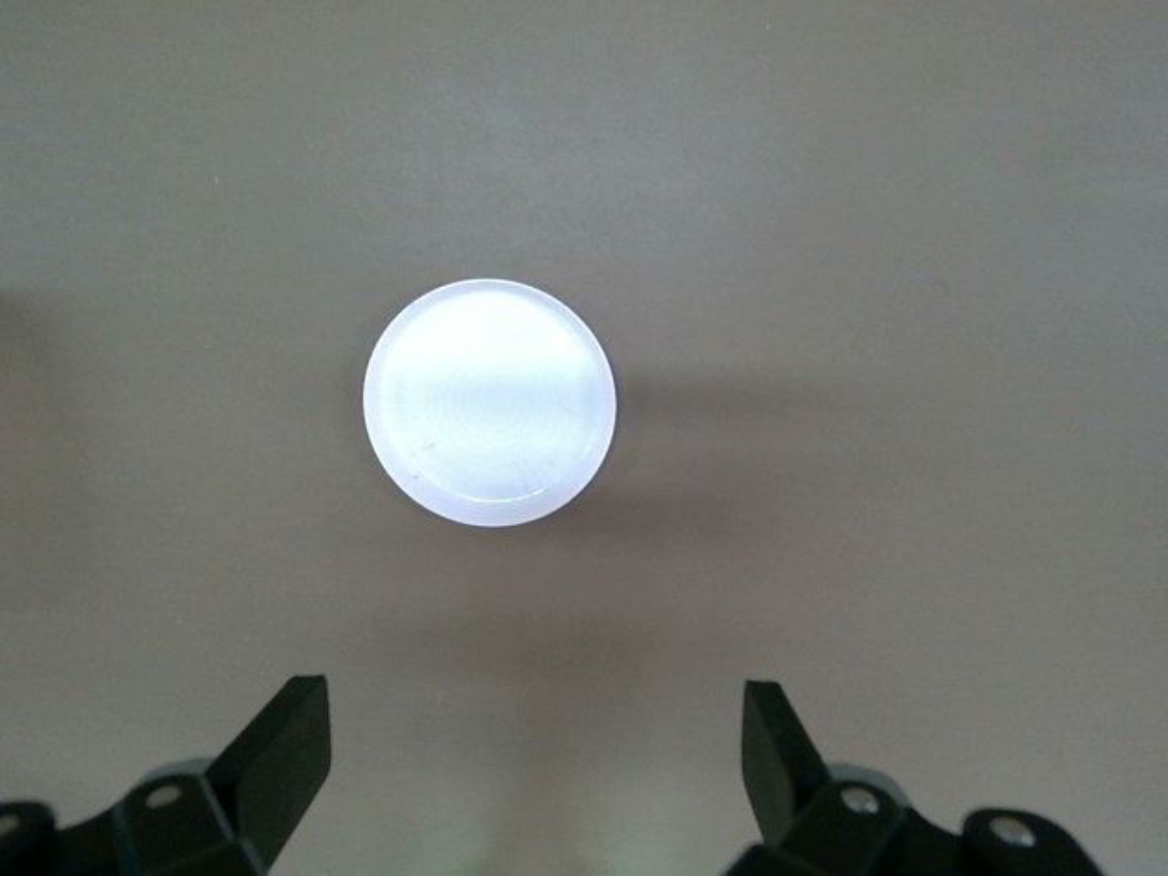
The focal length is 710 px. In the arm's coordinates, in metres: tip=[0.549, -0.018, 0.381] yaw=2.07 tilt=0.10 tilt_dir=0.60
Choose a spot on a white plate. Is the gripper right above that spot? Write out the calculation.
White plate: at (488, 378)
Spot straight below the gripper: (563, 416)
Gap right in the image ≈ -0.055 m
Gap up in the image ≈ 0.028 m
Image right, in the arm's axes = (cos(yaw), sin(yaw)) = (cos(2.07), sin(2.07)) = (-0.479, 0.878)
Image up, in the arm's axes = (-sin(yaw), cos(yaw)) = (-0.878, -0.479)
Move = gap right × image right + gap up × image up = -0.055 × (-0.479, 0.878) + 0.028 × (-0.878, -0.479) = (0.002, -0.062) m
Goal = tip + move = (0.549, -0.018) + (0.002, -0.062) = (0.551, -0.080) m
Distance to move = √(0.002² + (-0.062)²) = 0.062 m
Lined up (within 0.02 m)? 0.062 ≥ 0.02, so no
